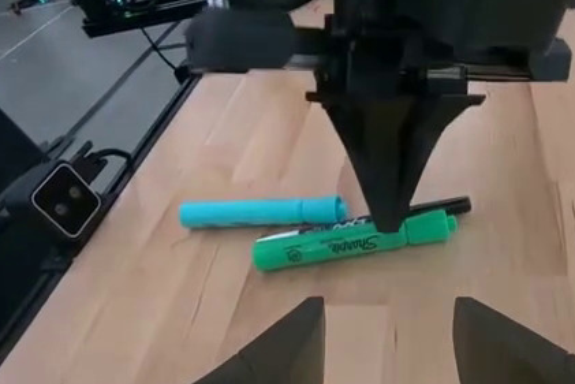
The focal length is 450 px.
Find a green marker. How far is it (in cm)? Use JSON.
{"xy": [354, 243], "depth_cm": 26.1}
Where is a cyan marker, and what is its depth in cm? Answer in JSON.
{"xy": [264, 212], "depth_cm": 29.4}
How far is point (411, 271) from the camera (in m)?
0.250
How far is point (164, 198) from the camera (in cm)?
34.8
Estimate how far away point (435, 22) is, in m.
0.149
